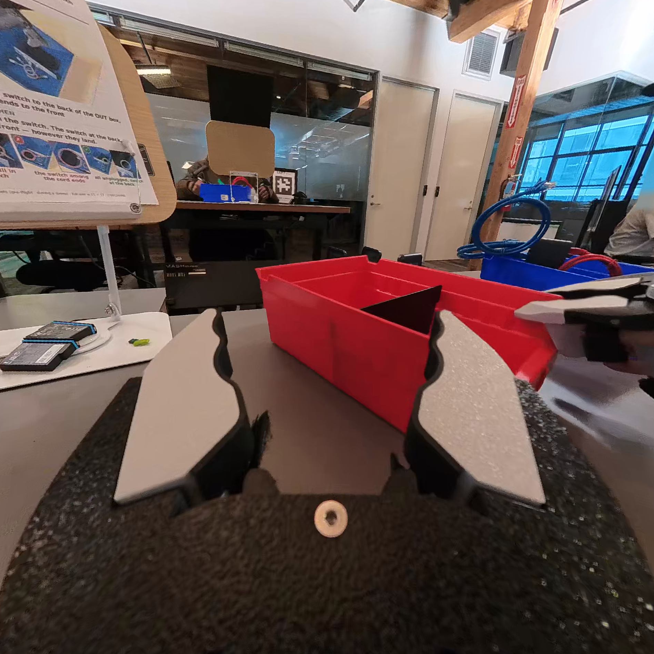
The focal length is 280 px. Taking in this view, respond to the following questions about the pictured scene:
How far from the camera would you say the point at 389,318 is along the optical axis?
32.5cm

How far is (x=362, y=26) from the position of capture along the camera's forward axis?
126.71 inches

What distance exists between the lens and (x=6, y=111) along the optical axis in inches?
10.73

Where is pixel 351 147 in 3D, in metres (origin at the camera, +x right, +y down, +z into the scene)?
(0.328, -2.444, 3.752)

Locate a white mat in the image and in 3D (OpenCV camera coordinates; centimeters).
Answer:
(105, 357), at (-26.2, 3.5, 32.9)

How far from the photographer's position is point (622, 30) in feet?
10.109

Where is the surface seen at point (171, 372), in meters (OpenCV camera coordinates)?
(-0.048, 0.014, 0.086)

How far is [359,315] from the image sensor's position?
0.228 m

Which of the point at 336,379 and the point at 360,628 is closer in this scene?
the point at 360,628

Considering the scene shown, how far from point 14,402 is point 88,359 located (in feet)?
0.239

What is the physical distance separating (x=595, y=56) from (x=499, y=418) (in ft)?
18.375

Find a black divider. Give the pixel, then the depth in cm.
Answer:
(409, 310), 34.3 cm

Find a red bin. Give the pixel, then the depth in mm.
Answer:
[319, 328], 282 mm

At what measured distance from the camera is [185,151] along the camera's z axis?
3178 mm

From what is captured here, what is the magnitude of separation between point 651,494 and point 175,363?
325 millimetres

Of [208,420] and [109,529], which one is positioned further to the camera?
[208,420]

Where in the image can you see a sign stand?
(108, 268)

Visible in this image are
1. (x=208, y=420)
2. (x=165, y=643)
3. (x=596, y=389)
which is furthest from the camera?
(x=596, y=389)

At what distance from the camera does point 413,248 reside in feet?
15.413

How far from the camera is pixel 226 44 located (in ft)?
9.627

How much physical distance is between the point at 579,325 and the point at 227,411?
1.062 feet
